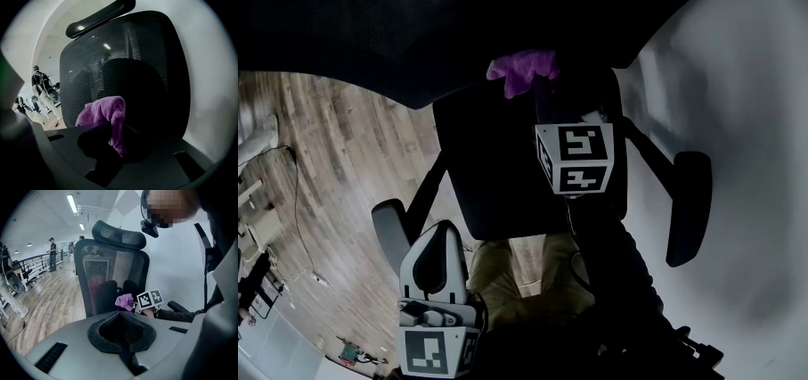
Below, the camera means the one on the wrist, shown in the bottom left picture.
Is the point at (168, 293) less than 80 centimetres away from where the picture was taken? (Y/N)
Y
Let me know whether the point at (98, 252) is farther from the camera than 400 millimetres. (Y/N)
N
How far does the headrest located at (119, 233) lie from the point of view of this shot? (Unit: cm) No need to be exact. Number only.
30
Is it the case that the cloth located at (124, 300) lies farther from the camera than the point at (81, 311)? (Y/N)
N
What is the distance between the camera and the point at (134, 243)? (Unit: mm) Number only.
342
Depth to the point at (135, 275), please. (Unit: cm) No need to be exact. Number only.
42
